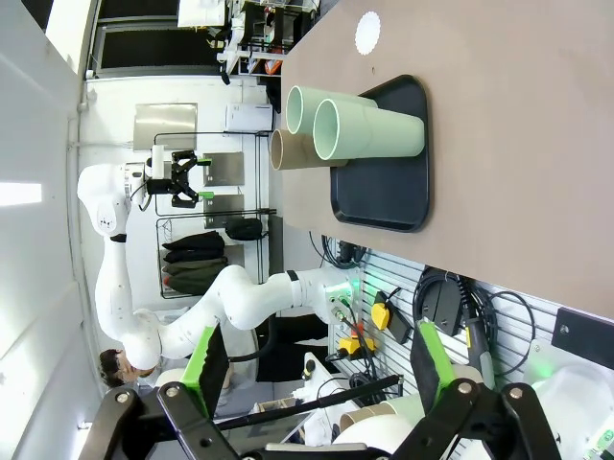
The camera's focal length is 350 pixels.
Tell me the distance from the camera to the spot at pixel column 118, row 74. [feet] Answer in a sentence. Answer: It's 12.3 ft away.
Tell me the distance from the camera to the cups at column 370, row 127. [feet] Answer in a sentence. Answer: It's 1.5 ft away.
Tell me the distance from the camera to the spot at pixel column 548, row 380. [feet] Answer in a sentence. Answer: It's 1.3 ft away.
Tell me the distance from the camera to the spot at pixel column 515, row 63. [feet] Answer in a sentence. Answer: It's 1.1 ft away.
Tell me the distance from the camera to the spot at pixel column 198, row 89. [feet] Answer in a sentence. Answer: It's 13.1 ft away.
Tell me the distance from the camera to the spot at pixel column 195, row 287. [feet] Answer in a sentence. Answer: It's 13.0 ft away.
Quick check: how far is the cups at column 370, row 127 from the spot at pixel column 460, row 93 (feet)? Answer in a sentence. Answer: The distance is about 0.5 ft.
